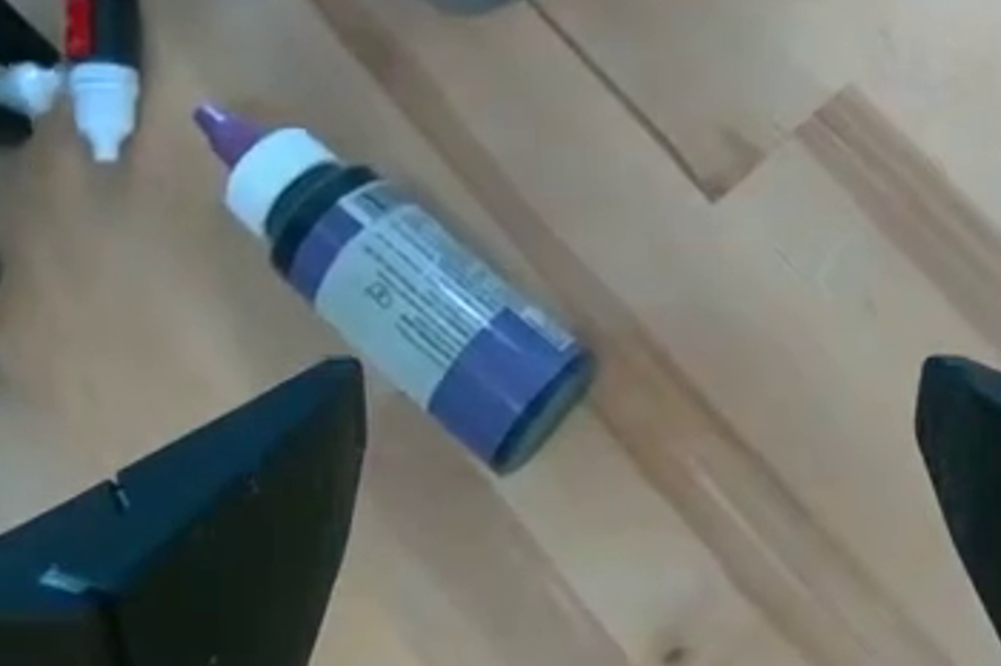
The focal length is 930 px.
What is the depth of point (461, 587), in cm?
23.3
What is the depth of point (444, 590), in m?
0.23
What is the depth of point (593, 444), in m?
0.23
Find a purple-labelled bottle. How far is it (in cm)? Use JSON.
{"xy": [416, 301], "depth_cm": 20.7}
